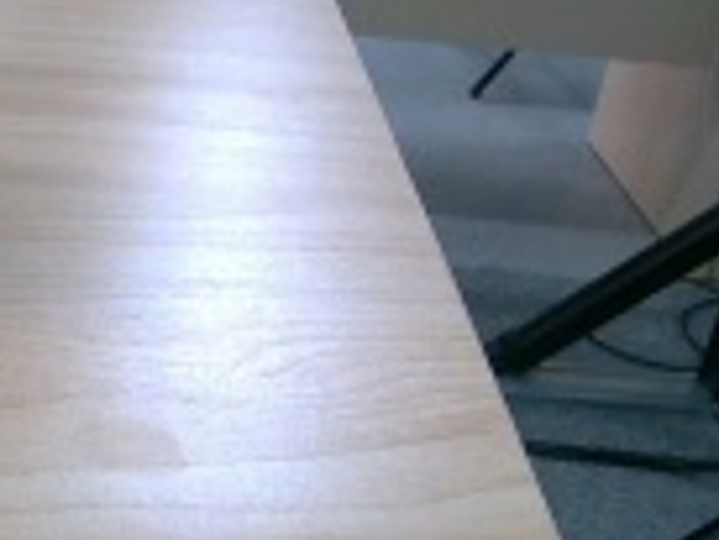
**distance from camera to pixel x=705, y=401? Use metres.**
1.54 metres

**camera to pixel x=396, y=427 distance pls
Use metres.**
0.23 metres

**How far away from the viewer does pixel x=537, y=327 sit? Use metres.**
1.48 metres

